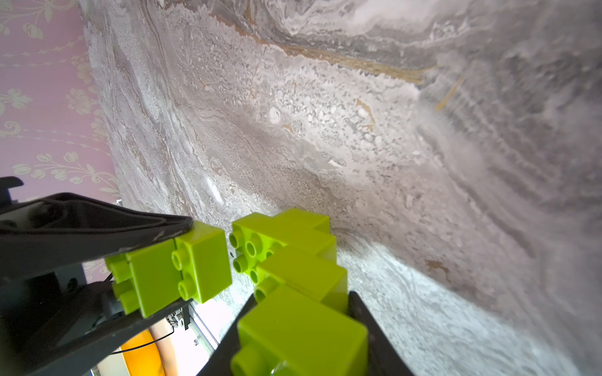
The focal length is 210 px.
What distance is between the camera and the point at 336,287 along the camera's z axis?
0.079 metres

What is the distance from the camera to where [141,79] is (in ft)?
0.905

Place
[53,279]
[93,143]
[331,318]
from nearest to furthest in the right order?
[331,318] → [53,279] → [93,143]

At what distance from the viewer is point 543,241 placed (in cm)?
7.4

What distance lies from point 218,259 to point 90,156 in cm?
61.5

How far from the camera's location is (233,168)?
0.609 feet

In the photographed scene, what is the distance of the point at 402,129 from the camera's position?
0.094 m

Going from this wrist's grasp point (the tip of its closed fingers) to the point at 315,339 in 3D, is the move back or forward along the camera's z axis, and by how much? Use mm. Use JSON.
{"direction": "back", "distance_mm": 35}

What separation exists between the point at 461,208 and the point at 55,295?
21.3cm

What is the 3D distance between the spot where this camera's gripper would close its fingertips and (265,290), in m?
0.023

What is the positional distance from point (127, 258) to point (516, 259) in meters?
0.165

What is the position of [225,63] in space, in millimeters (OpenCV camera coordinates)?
(-58, -86, 162)

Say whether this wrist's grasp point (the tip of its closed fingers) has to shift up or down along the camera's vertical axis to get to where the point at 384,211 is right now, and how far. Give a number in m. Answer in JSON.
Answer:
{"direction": "up", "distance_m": 0.038}

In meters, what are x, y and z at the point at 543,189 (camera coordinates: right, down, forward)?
(0.082, 0.002, 0.071)

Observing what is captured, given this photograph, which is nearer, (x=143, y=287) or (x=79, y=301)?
(x=143, y=287)

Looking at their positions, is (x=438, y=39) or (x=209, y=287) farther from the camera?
(x=209, y=287)

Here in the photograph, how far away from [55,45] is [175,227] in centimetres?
59.2

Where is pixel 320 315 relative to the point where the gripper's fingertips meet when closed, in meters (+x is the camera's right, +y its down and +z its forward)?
(0.005, -0.012, -0.029)

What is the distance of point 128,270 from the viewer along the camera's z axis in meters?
0.101

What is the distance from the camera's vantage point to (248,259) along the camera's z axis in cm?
12.8

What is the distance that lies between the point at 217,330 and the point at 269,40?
0.346 meters

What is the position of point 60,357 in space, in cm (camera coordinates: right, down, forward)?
(-10.5, 7.1, 9.3)

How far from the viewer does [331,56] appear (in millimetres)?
107

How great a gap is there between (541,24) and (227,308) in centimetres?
32.4

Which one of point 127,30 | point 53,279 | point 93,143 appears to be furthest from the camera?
point 93,143

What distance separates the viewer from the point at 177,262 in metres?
0.109

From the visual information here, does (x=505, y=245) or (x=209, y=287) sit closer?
(x=505, y=245)
